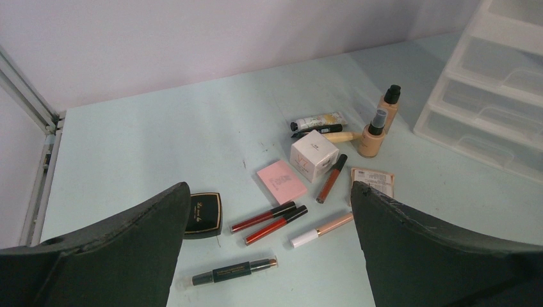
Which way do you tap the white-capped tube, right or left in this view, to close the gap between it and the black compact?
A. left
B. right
A
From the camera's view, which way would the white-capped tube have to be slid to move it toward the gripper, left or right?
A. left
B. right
A
